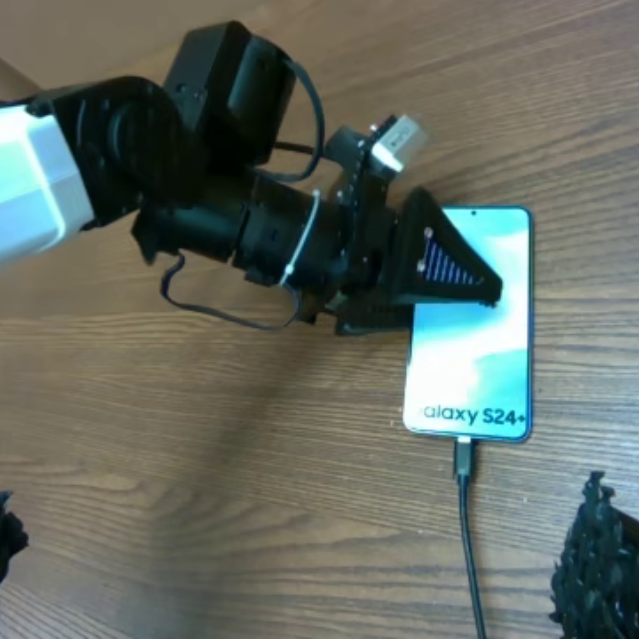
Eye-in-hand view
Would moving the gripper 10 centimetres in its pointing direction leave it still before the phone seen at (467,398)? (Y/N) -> Y.
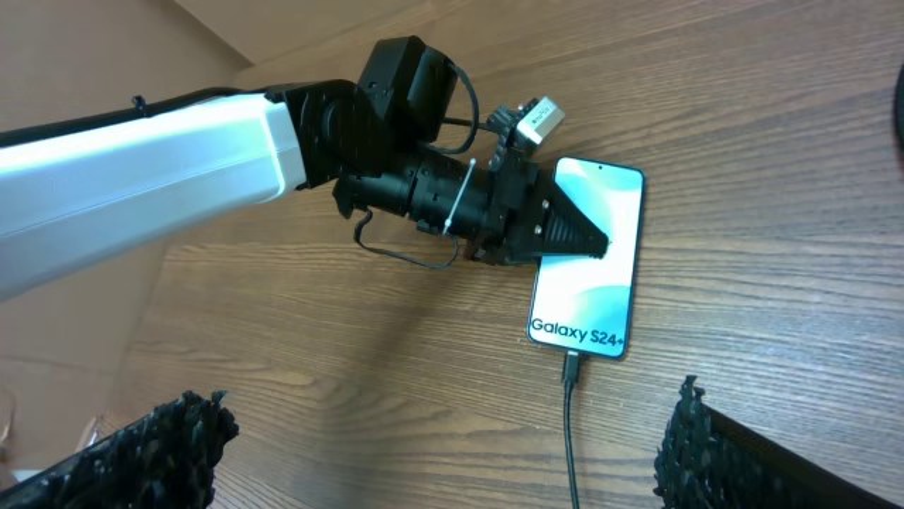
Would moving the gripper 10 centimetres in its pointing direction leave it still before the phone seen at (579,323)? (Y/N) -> Y.
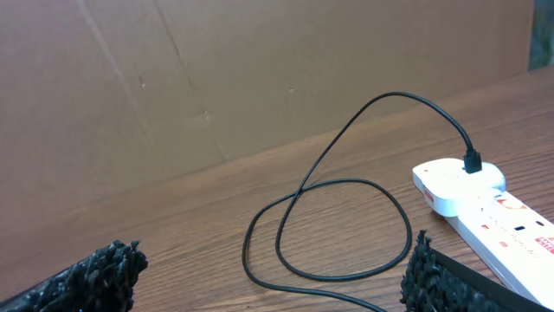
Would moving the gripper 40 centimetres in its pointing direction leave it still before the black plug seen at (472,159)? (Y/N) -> N.
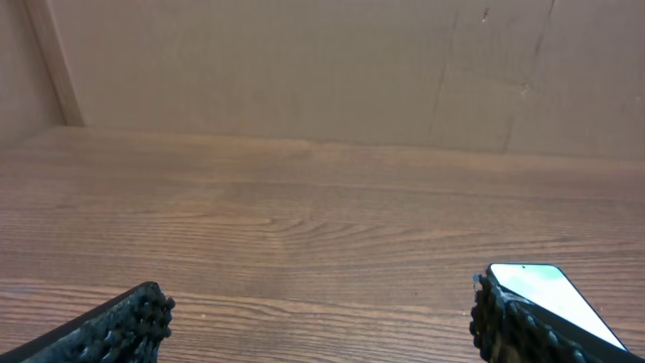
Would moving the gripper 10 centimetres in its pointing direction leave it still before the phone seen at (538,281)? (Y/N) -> Y.
